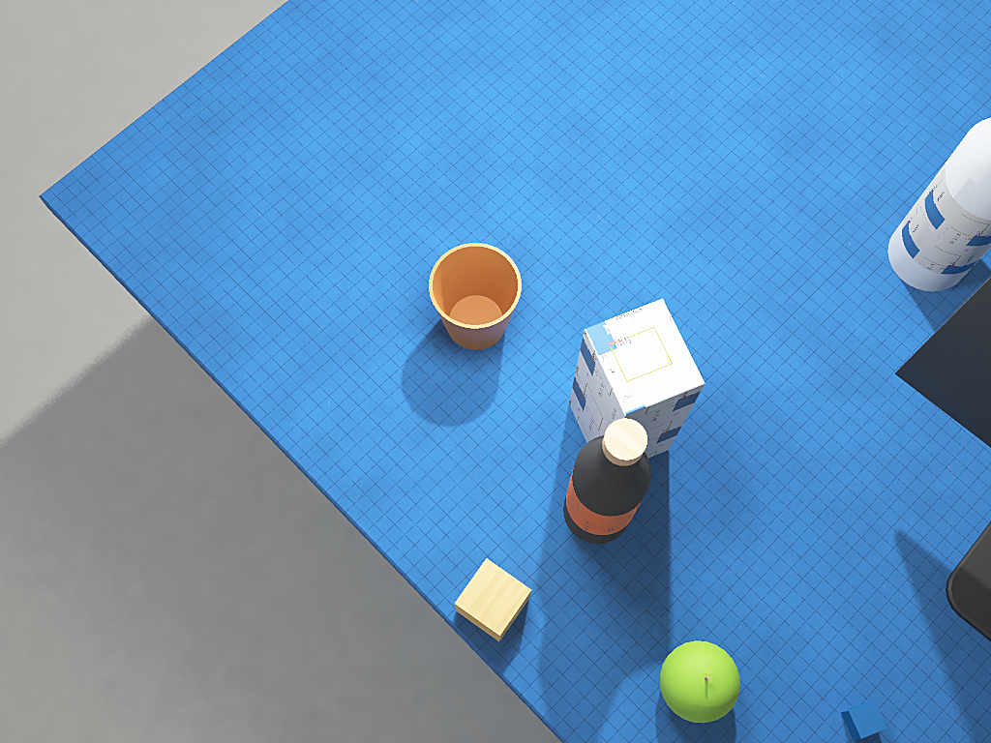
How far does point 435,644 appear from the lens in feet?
5.520

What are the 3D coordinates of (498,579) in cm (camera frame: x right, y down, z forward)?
(0.3, 17.2, 98.1)

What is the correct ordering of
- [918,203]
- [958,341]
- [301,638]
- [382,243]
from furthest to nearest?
[301,638] > [382,243] > [918,203] > [958,341]

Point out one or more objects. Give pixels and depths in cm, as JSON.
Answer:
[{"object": "block", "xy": [493, 600], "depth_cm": 97.5}, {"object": "cube", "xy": [863, 720], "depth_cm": 96.7}]

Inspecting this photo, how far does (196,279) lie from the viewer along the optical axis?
1116mm

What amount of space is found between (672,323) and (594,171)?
302 mm

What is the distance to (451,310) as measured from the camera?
1.102 metres

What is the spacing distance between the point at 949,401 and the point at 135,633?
120.4cm

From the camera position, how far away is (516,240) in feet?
3.711

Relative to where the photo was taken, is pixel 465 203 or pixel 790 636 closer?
pixel 790 636

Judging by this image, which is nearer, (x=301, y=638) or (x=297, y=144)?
(x=297, y=144)

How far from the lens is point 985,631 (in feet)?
3.295

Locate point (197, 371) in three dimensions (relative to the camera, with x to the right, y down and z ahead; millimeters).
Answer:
(-455, -1, 1814)

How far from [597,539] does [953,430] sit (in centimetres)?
34.4

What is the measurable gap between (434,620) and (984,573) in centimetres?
86.4

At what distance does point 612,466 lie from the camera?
33.46 inches

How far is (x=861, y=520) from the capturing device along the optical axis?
1.044m

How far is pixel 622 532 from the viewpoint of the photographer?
1032 millimetres
